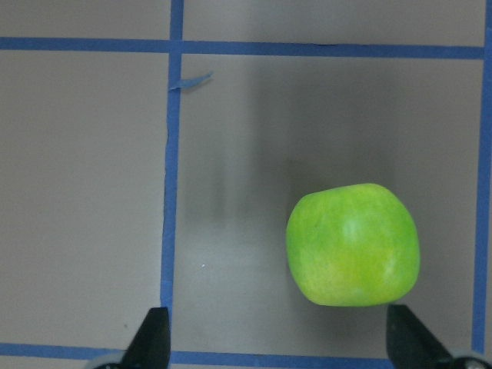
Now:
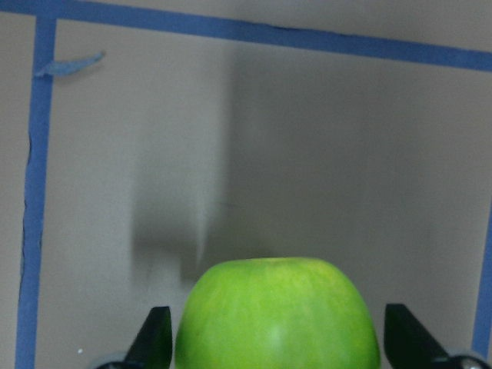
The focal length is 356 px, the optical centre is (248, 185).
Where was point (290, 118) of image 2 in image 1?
[333, 102]
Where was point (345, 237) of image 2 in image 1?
[377, 180]
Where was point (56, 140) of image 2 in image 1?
[184, 128]
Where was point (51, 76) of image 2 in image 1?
[180, 89]
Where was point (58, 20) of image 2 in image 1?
[182, 54]
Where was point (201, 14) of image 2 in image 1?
[271, 42]
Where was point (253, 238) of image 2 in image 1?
[313, 184]
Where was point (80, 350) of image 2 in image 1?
[203, 265]
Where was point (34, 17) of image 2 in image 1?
[167, 53]
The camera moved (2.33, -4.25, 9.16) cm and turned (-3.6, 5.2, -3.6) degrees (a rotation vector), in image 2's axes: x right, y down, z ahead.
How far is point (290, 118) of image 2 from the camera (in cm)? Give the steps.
Match in image 1: (333, 102)
Lens distortion: small
Without the rotation = (333, 102) rotated by (3.6, -5.2, 3.6) degrees = (306, 84)
Parallax in y = 84 - 118 = -34 px
Pixels from centre = 84 - 185 = -101 px
Depth = (focal length * move down - pixels from centre * move ahead) / parallax = (356 * (-4.25) - (-101) * 9.16) / (-34) = (-1513 - (-925.16)) / (-34) = -587.84 / (-34) = 17.3 cm
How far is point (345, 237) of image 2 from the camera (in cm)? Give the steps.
Match in image 1: (377, 180)
Lens distortion: small
Without the rotation = (377, 180) rotated by (3.6, -5.2, 3.6) degrees = (343, 165)
Parallax in y = 165 - 237 = -72 px
Pixels from centre = 165 - 185 = -20 px
Depth = (focal length * move down - pixels from centre * move ahead) / parallax = (356 * (-4.25) - (-20) * 9.16) / (-72) = (-1513 - (-183.2)) / (-72) = -1329.8 / (-72) = 18.5 cm
